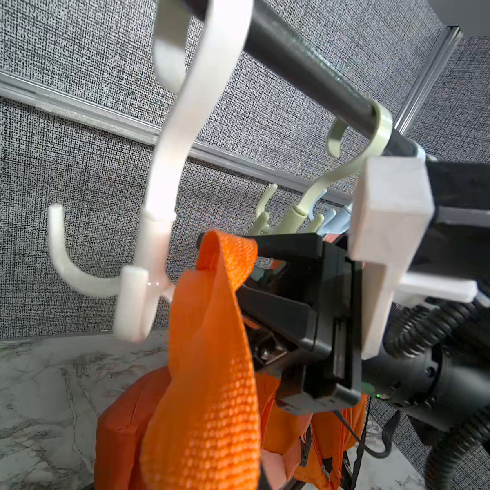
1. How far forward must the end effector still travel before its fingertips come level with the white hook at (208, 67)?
Roughly 2.3 cm.
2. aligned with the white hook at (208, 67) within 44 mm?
No.
